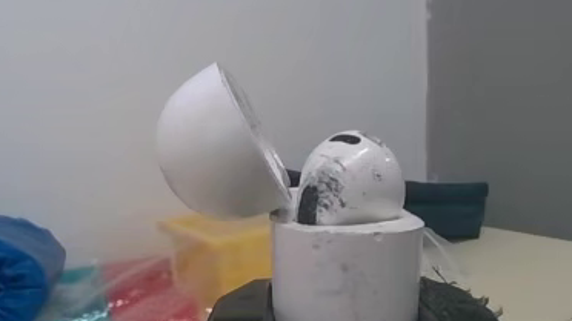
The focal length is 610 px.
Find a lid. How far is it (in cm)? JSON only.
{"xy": [217, 162], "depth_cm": 8.0}
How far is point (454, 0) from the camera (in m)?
0.859
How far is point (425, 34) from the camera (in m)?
0.914
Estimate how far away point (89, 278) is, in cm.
58.4
